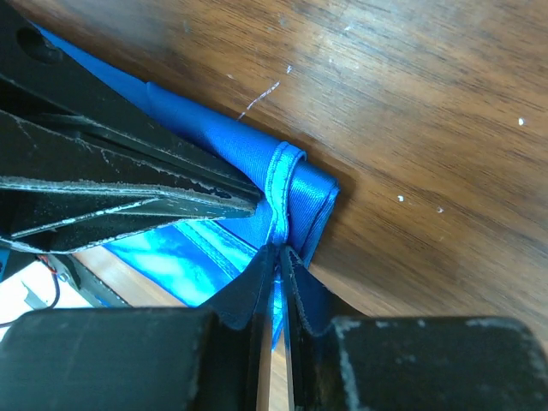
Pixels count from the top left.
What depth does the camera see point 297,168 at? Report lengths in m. 0.113
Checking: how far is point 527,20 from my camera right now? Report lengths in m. 0.066
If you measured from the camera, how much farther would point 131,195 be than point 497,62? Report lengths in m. 0.029
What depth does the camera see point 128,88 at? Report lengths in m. 0.134
